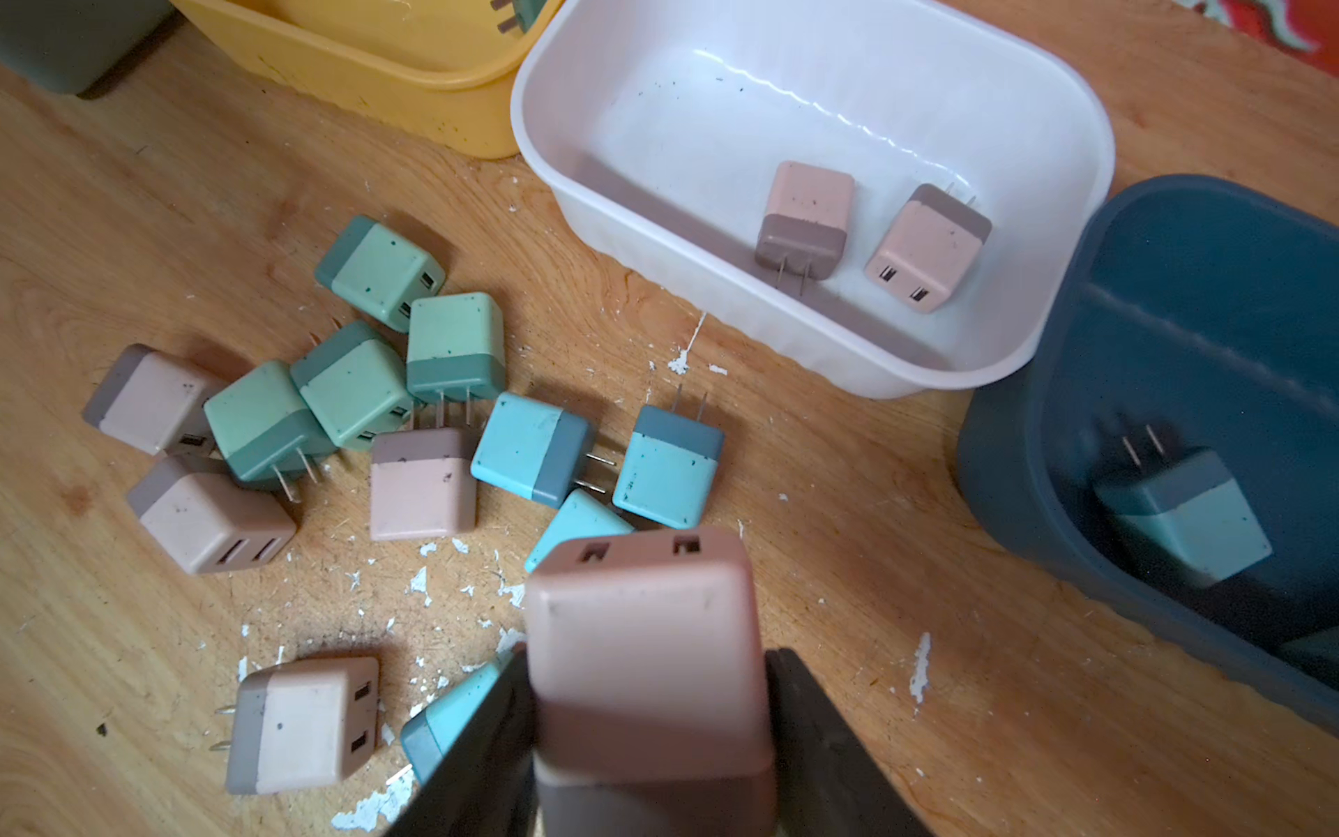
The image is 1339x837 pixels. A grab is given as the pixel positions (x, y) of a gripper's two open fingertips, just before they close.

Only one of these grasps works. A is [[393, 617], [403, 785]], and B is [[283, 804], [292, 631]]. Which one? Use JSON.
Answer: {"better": "B", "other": "slips"}

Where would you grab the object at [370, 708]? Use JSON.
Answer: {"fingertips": [[303, 822], [340, 609]]}

